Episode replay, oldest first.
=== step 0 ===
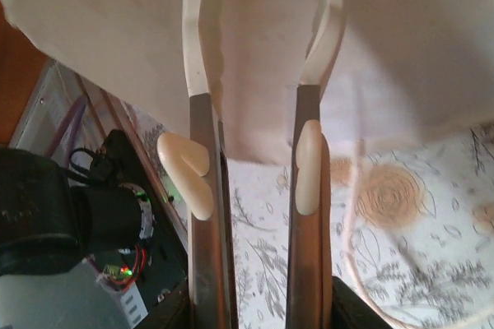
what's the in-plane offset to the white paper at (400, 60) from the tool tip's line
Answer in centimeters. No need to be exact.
It needs 8 centimeters to the right and 5 centimeters up.
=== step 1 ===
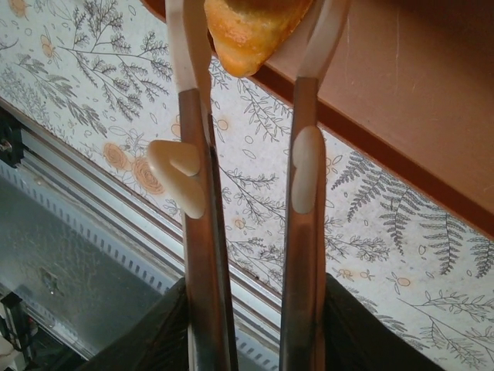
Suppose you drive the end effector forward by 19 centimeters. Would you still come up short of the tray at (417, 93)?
No
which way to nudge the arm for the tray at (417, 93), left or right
Right!
